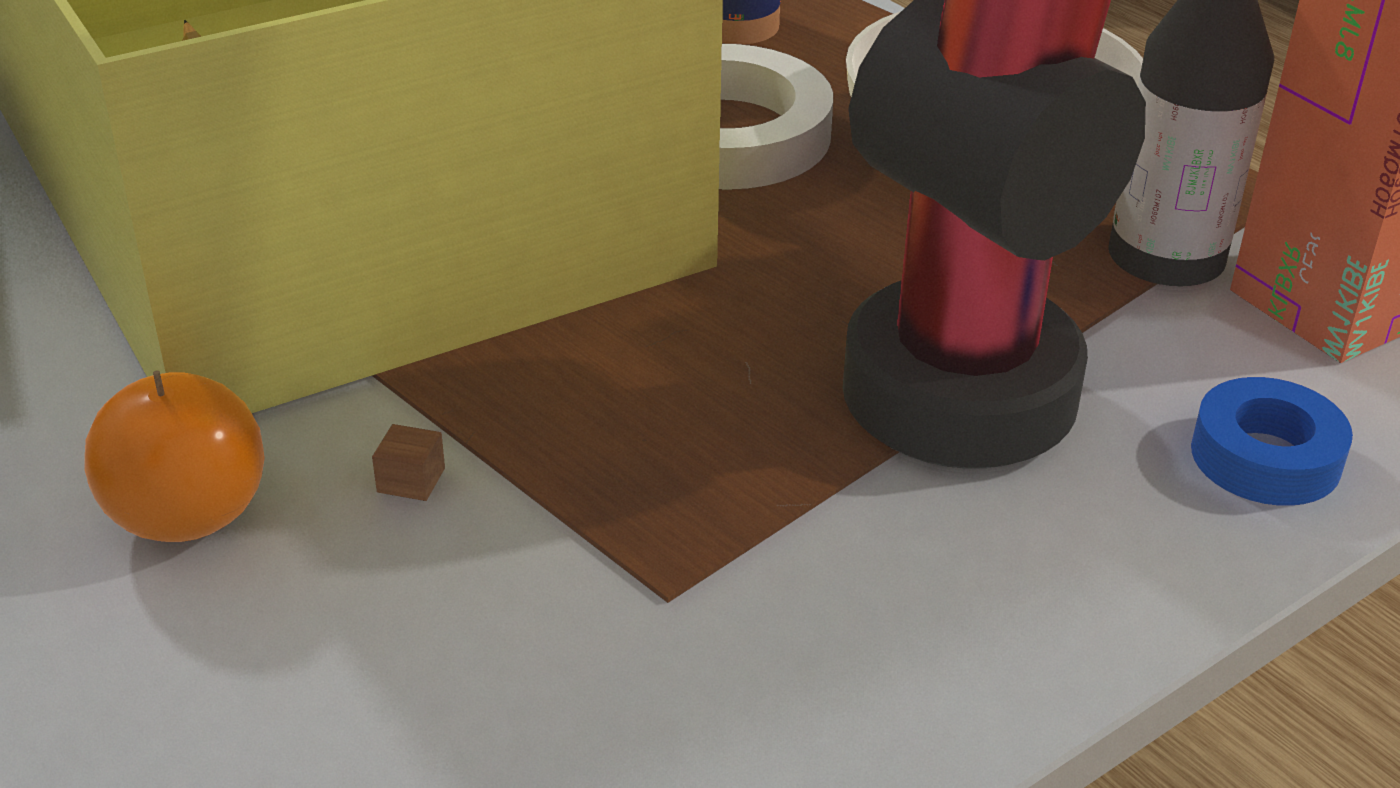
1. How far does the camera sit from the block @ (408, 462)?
approx. 68.2 cm
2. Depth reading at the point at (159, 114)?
approx. 63.9 cm
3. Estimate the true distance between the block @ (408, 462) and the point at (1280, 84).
approx. 40.7 cm
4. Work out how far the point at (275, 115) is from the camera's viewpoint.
approx. 66.3 cm
